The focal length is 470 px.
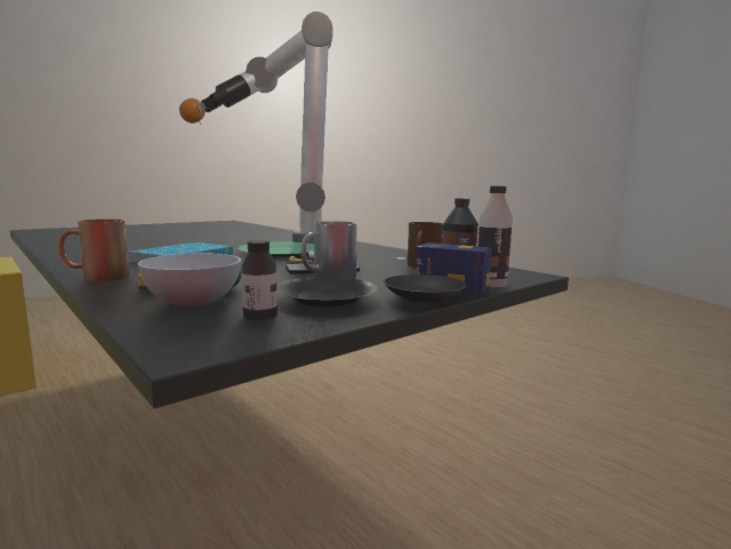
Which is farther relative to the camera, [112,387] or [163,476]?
[112,387]

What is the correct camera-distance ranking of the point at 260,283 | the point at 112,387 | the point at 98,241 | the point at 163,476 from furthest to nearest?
the point at 112,387, the point at 163,476, the point at 98,241, the point at 260,283

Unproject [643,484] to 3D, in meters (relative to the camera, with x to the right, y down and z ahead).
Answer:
(0.774, 0.583, 1.295)

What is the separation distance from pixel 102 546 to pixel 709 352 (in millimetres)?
2657

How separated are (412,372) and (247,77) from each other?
4.339 feet

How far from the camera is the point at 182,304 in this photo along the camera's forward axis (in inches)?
27.25

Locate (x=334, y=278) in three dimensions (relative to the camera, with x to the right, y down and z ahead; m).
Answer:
(-0.057, 0.007, 0.842)

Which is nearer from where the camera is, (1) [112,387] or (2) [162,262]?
(2) [162,262]

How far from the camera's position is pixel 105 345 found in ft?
1.94

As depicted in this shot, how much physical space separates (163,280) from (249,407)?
1142mm

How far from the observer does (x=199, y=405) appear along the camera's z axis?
5.567ft

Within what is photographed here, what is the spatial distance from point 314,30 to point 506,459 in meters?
1.35

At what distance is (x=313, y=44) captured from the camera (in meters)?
1.28

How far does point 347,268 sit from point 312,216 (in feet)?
1.76

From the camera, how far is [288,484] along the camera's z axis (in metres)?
1.27

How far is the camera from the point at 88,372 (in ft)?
6.45

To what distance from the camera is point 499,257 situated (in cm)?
86.6

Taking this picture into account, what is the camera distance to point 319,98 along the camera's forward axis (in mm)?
1328

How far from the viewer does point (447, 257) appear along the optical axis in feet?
2.75

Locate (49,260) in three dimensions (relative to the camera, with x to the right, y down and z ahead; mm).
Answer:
(-726, -33, 1069)

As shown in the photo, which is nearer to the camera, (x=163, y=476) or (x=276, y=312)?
(x=276, y=312)

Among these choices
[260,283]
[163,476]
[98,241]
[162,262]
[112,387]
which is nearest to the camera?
[260,283]

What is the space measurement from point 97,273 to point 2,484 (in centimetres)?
83.3
